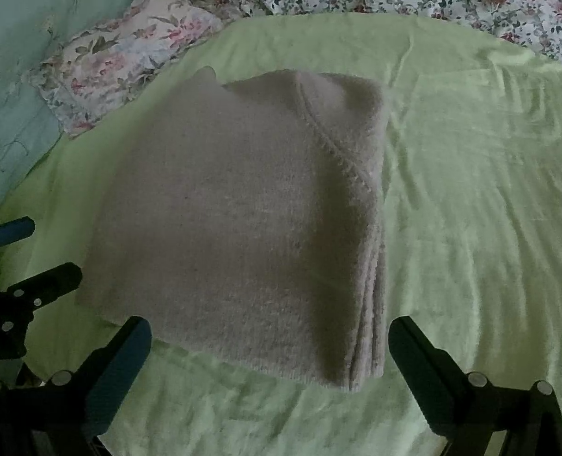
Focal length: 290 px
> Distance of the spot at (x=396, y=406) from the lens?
It's 13.2 centimeters away.
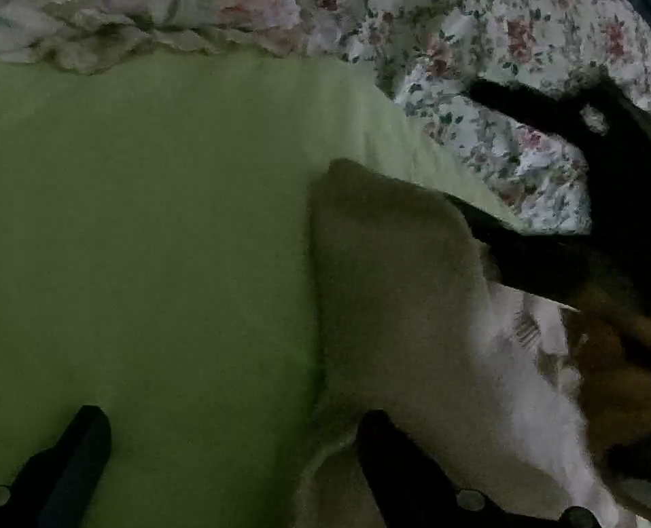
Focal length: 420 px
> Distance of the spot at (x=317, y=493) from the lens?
It's 12.6 centimeters away.
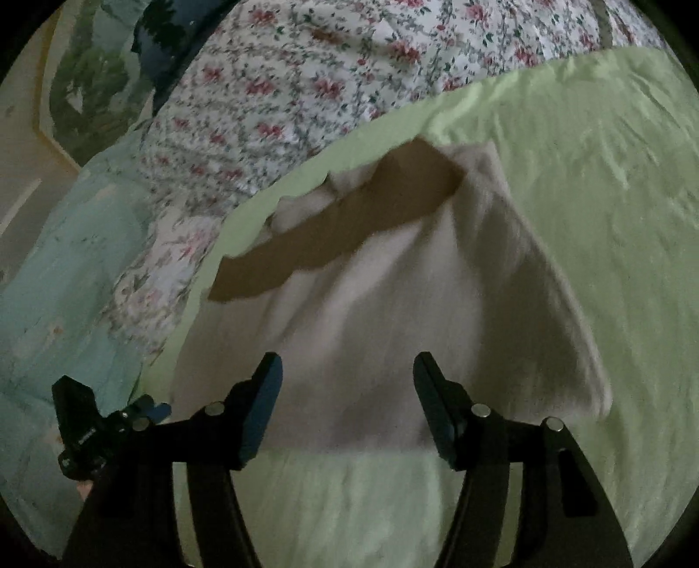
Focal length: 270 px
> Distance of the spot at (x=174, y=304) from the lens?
It's 55.5 centimeters away.
